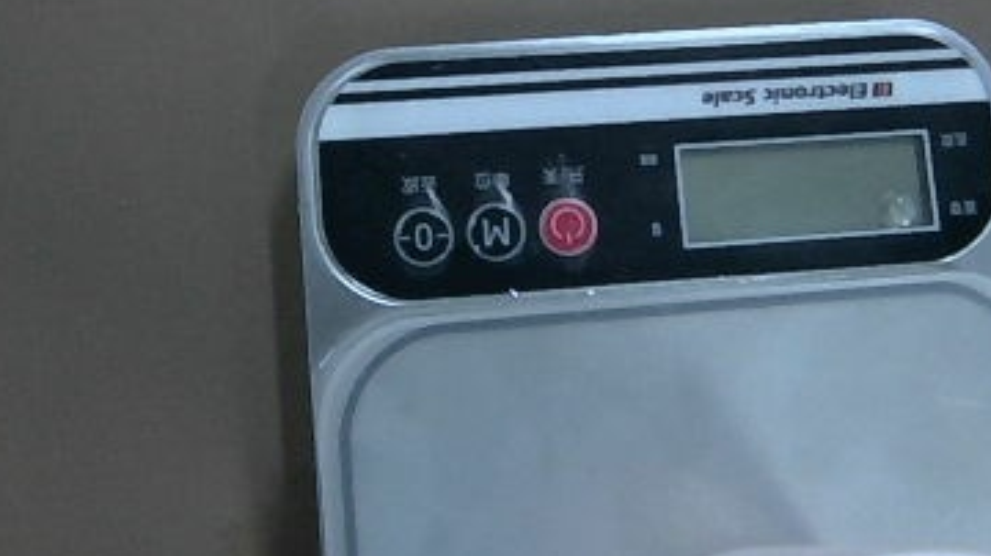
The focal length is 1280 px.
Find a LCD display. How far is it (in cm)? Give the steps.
Position in the image: (816, 188)
Opposite edges: (681, 196), (928, 178)
Apparent span = √((928 − 681)² + (196 − 178)²) = 248 px
Real span ≈ 5.2 cm
Depth = focal length × real span ÷ apparent span = 1280 × 5.2 ÷ 248 = 26.8 cm
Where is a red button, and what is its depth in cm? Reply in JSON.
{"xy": [565, 224], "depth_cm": 25.5}
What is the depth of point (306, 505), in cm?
26.5
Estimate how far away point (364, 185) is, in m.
0.251
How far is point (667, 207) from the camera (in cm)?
25.8
